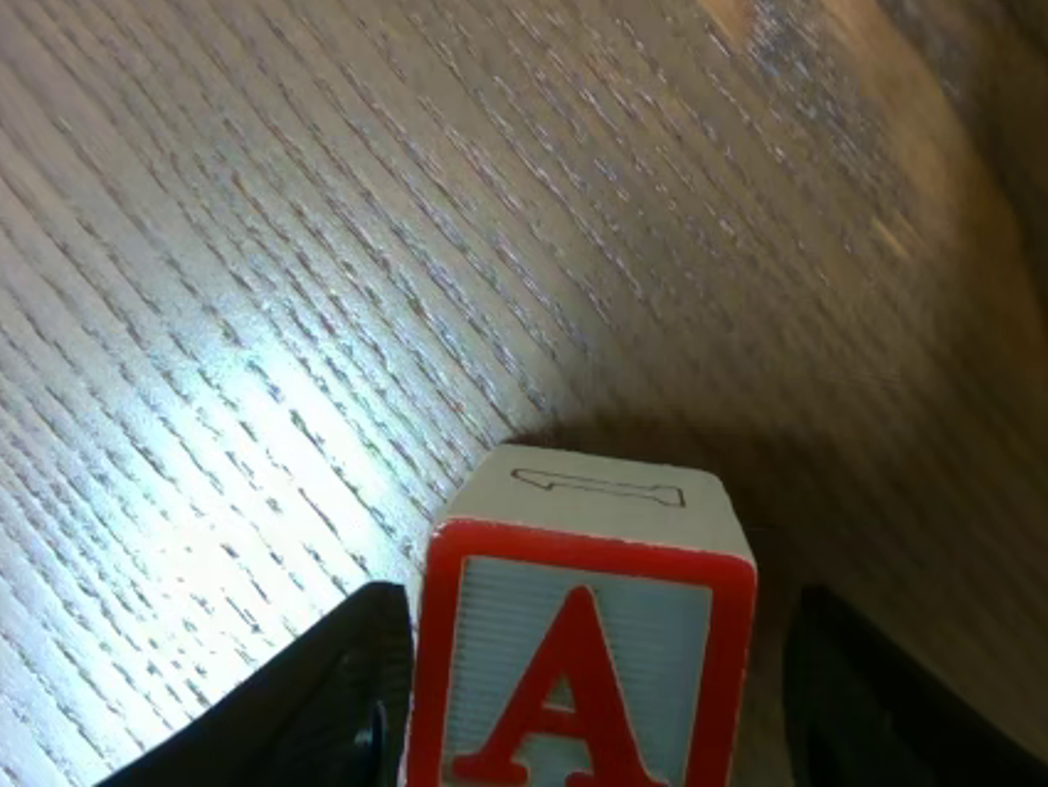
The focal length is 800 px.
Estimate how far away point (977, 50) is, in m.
0.093
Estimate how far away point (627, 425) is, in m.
0.099
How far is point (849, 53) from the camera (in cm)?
9.3
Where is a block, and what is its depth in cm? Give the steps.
Position in the image: (588, 600)
Endpoints: (423, 612), (747, 643)
Span in pixels = √((747 - 423)² + (643 - 612)²) = 325 px
Real span ≈ 2.9 cm
Depth = focal length · real span / span in pixels = 800 · 2.9 / 325 = 7.1 cm
